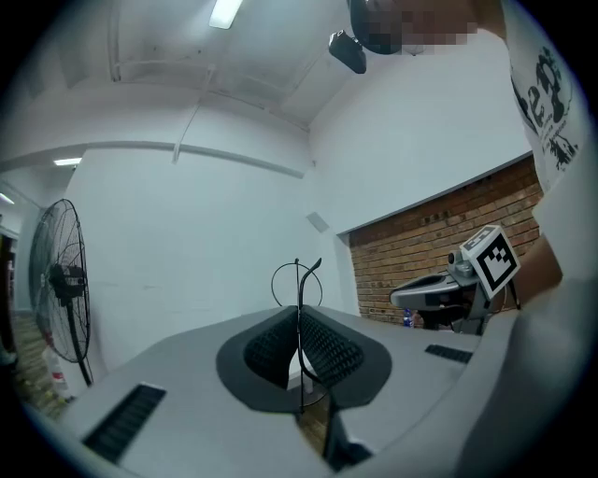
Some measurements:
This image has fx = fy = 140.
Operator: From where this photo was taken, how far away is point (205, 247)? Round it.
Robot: Roughly 87 cm.
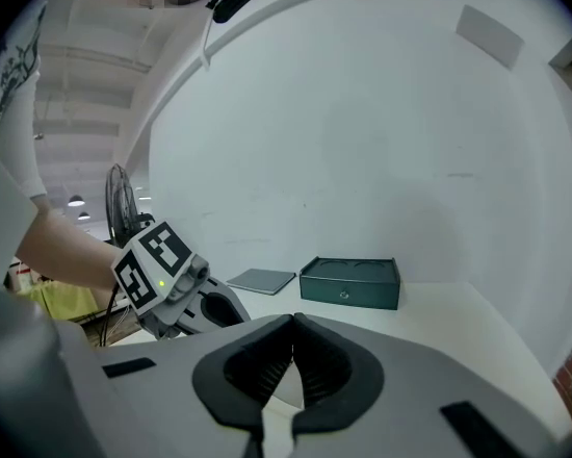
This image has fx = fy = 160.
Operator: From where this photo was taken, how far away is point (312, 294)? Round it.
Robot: Roughly 40 cm.
